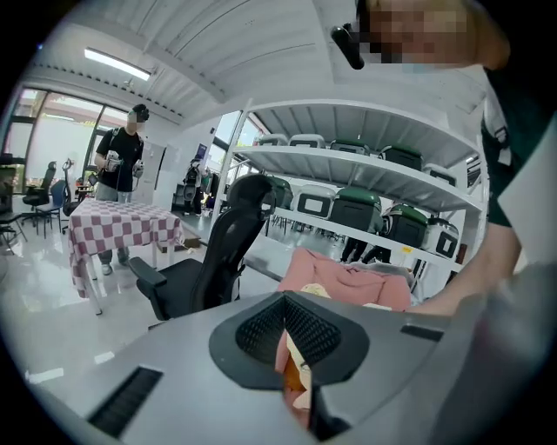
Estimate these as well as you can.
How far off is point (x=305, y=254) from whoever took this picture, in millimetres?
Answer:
641 millimetres.
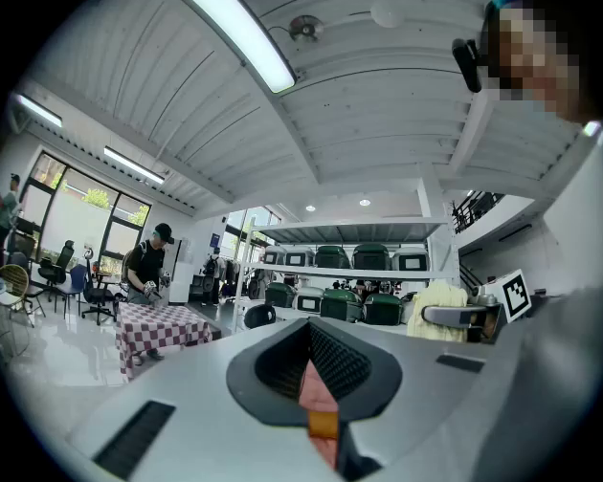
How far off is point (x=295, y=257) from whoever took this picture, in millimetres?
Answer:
1474 millimetres.
